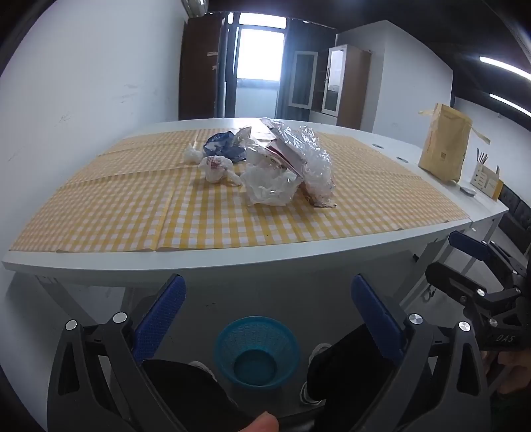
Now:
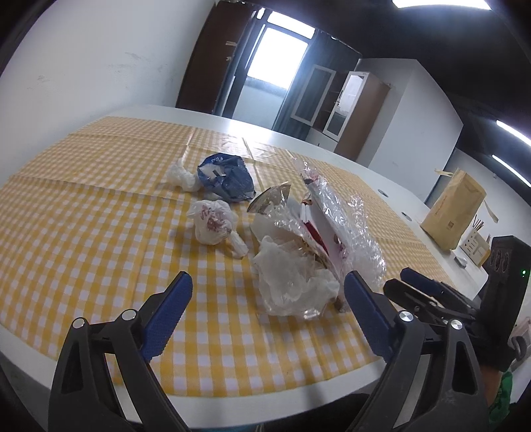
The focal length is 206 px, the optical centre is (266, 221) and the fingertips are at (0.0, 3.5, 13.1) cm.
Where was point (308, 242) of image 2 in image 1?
[272, 157]
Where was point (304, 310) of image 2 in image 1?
[278, 199]
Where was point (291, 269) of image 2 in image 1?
[267, 177]
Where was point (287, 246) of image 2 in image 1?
[261, 165]
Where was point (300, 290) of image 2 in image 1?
[272, 186]
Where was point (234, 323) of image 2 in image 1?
[231, 213]
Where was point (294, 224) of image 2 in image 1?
[261, 149]
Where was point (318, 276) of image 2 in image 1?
[282, 175]
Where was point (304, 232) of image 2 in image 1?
[268, 152]
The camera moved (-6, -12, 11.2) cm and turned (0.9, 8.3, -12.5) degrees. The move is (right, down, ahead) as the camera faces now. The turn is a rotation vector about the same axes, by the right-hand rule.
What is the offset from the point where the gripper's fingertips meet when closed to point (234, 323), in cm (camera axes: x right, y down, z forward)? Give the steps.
Same point in image 1: (231, 213)
Lens distortion: too large to triangulate
Estimated depth ≈ 17.8 cm
Right of the camera ≈ -3.1 cm
Down from the camera ≈ 9.8 cm
Offset = (right, down, depth) - fingertips = (-3.1, 9.8, 17.8) - (0.0, 3.5, 13.1) = (-3.1, 6.3, 4.7) cm
If I closed now, would that point be between the fingertips? no
